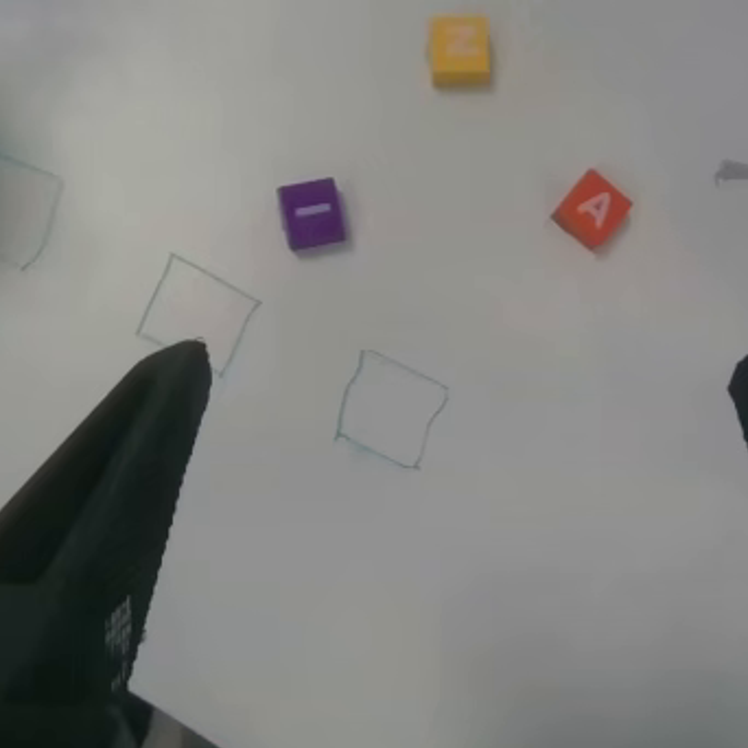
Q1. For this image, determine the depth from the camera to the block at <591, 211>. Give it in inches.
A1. It's 14.6 in away.

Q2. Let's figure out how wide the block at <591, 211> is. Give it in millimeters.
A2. About 30 mm across.

